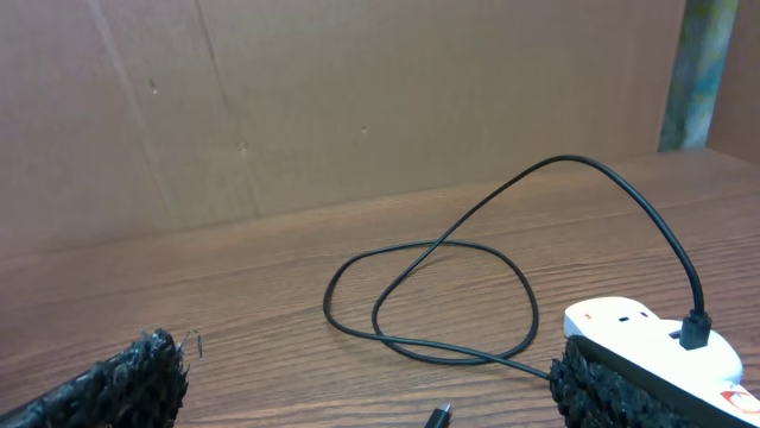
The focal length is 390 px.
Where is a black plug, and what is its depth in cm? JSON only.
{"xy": [697, 322], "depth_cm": 14.8}
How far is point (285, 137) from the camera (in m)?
0.586
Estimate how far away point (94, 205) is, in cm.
61.7
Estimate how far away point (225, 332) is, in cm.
38.9
